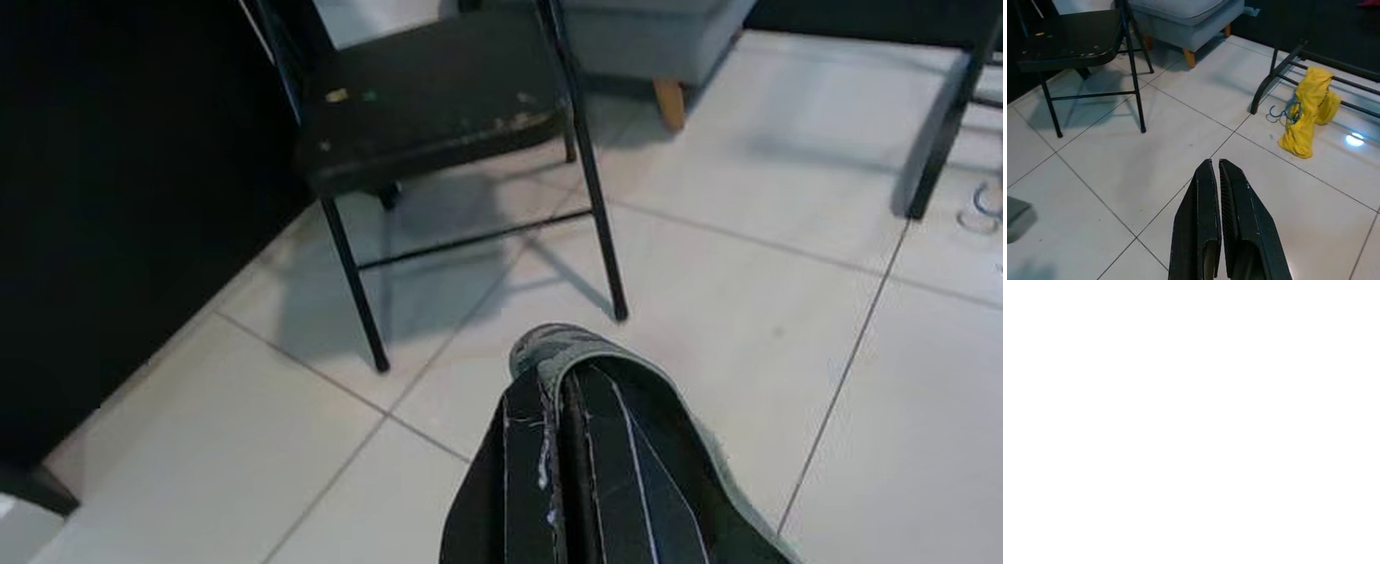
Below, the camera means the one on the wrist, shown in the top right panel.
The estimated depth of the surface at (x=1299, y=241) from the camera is 74 cm.
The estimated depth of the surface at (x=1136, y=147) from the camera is 99 cm.
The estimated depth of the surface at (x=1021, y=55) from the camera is 81 cm.
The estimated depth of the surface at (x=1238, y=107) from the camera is 108 cm.
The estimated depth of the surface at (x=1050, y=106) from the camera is 100 cm.
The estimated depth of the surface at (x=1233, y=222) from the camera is 8 cm.
